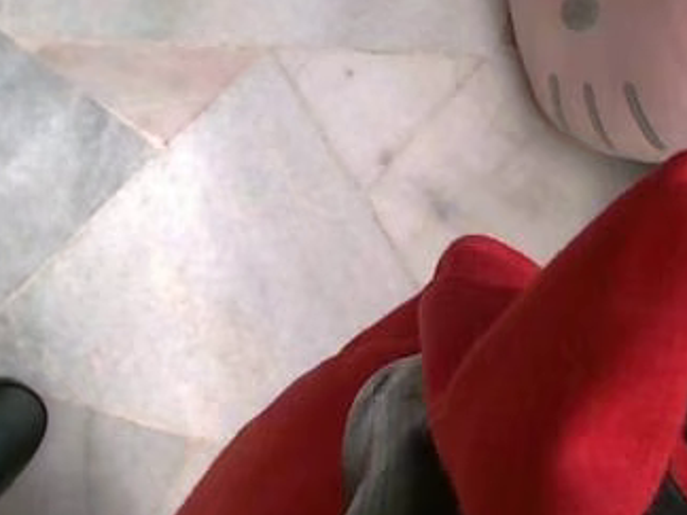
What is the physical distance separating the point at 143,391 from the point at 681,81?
0.472m

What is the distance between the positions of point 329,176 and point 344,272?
8.0cm

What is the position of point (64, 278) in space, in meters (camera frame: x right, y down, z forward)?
(-0.198, 0.016, 0.638)

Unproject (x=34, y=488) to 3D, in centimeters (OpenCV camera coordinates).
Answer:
(-22.2, 16.8, 63.2)

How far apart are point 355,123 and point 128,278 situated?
0.732ft

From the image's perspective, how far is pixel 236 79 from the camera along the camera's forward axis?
2.234 ft

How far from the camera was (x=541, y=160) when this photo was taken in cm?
82.2

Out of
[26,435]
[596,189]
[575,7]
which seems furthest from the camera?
[596,189]

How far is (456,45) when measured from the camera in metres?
0.768

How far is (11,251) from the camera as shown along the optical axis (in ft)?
2.050

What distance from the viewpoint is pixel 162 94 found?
65.8 centimetres

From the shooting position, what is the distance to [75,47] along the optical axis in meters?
0.633

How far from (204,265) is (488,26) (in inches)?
13.28

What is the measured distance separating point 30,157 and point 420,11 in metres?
0.340

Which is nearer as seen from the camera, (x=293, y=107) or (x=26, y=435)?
(x=26, y=435)

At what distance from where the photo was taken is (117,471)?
655 mm

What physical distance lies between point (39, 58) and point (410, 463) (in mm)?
618

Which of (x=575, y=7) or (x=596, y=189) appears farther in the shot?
(x=596, y=189)

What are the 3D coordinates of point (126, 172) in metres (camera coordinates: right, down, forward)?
(-0.157, -0.060, 0.651)

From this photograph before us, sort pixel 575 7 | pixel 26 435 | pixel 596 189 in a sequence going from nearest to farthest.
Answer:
1. pixel 26 435
2. pixel 575 7
3. pixel 596 189

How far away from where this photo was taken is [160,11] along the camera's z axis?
656 millimetres

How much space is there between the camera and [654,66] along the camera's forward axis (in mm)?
654
